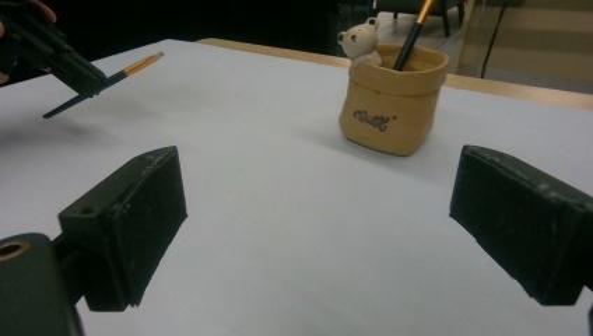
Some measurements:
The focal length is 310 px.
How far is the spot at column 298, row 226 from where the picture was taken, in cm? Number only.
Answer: 21.2
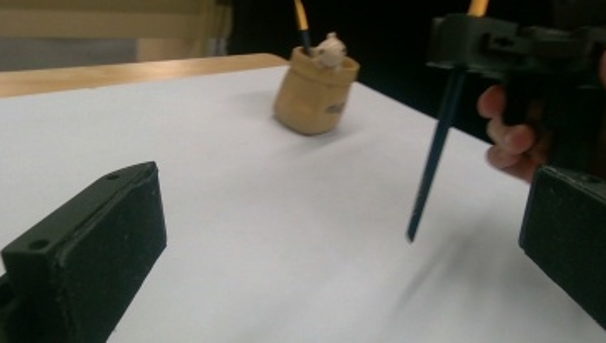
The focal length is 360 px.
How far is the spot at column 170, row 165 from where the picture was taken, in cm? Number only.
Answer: 28.6
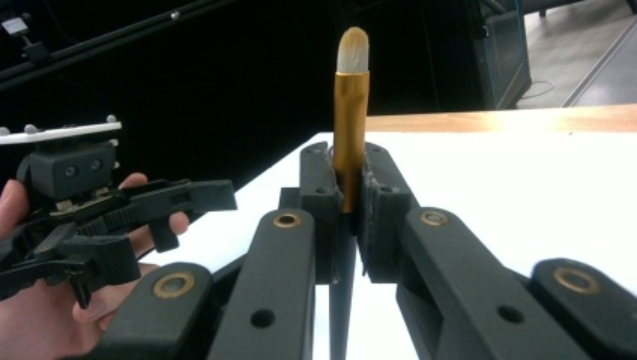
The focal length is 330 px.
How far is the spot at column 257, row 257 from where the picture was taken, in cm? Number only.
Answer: 6.1
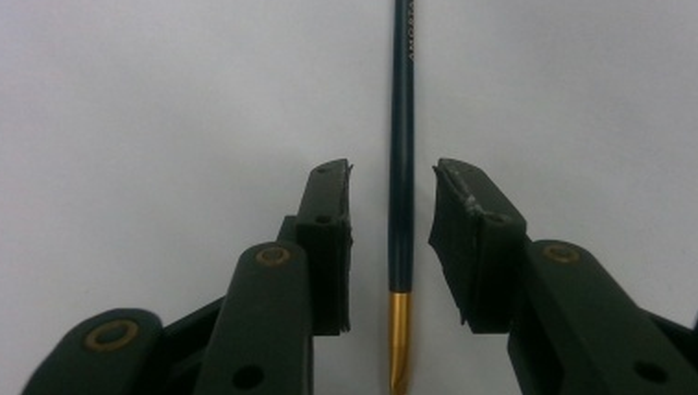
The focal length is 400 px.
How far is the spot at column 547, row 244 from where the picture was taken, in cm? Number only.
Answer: 7.4
